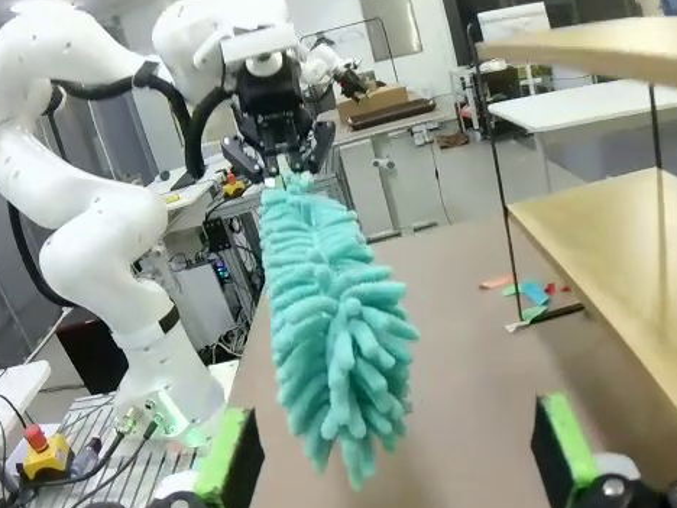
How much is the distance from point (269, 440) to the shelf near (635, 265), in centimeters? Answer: 42.0 centimeters
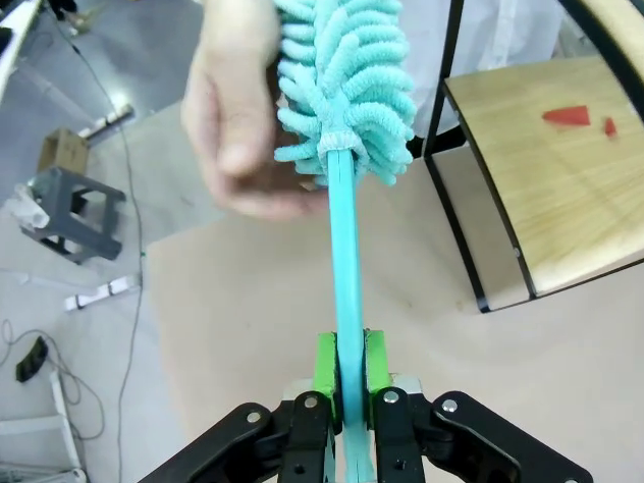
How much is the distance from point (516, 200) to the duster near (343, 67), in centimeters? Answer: 19.6 centimeters
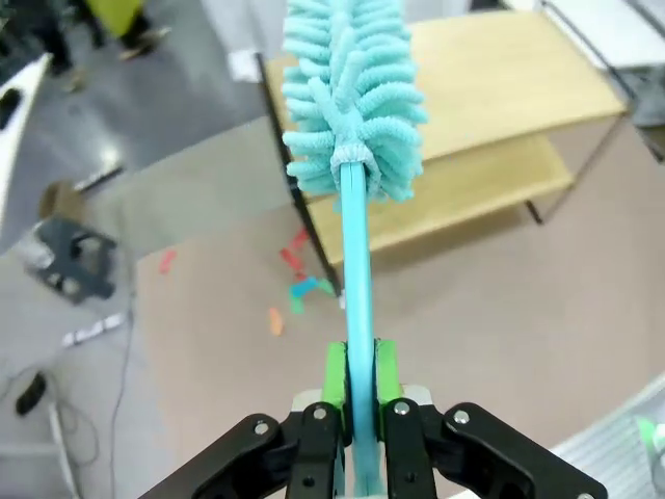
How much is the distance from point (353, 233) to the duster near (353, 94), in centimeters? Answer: 5.5 centimeters
